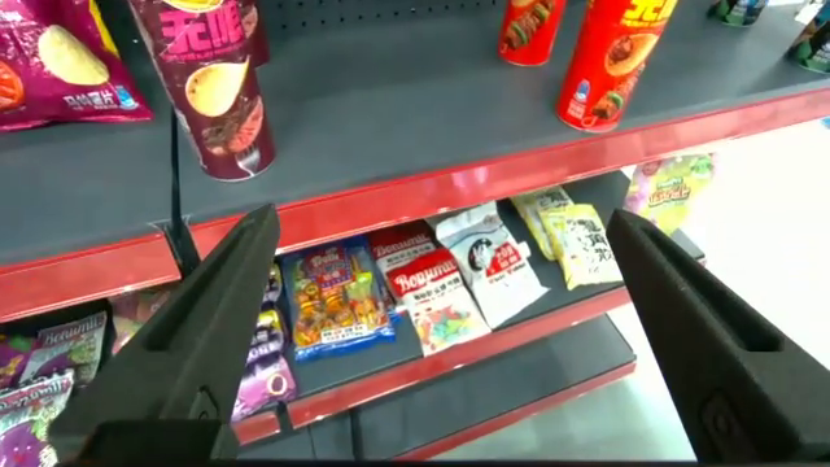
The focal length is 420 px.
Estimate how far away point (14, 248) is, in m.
0.294
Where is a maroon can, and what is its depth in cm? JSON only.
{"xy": [191, 27], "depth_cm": 25.6}
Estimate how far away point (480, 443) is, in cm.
111.3
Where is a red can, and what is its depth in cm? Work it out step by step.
Location: (624, 25)
Opposite edges: (578, 41), (641, 71)
Size in the image = sqrt((641 - 578)^2 + (71 - 41)^2) = 70 px
Actual size: about 6.2 cm
Distance from the camera = focal length * actual size / size in the image = 420 * 6.2 / 70 = 37.2 cm
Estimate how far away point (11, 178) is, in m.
0.345
